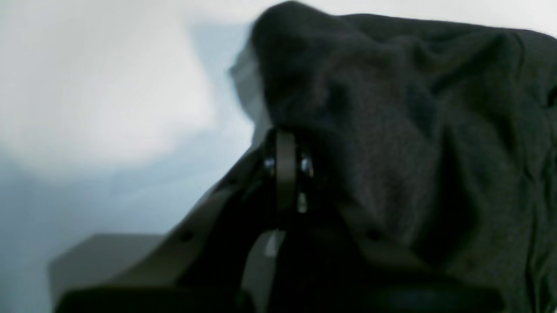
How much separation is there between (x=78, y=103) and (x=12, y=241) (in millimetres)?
66

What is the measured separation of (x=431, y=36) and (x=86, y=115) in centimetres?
20.4

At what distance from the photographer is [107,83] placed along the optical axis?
0.111 metres

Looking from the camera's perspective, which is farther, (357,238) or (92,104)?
(92,104)

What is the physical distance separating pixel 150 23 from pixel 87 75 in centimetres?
3.9

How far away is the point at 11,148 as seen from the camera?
101mm

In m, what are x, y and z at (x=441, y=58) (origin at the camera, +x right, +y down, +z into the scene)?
(0.103, -0.065, 0.153)

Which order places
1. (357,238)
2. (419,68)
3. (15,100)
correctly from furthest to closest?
1. (419,68)
2. (15,100)
3. (357,238)

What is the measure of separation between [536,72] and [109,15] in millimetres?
278

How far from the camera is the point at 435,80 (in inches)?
6.06

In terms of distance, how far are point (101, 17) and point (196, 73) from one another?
0.049 meters

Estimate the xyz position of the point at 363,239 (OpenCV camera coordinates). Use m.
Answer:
(0.021, 0.022, 0.063)

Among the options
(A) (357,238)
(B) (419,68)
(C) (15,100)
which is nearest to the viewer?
(A) (357,238)

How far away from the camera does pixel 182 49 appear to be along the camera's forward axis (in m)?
0.119

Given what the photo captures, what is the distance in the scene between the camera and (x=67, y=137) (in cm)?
10.6

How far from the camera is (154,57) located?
11.6 cm

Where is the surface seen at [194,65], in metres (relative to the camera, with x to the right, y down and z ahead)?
(-0.045, -0.048, 0.120)

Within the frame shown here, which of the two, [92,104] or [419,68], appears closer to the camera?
[92,104]

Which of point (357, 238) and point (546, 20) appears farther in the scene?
point (546, 20)

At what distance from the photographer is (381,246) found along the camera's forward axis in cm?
6.1

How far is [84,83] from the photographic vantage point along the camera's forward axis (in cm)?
10.9

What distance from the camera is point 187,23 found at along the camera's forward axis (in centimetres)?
11.9

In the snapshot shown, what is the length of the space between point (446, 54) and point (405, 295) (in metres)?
0.170
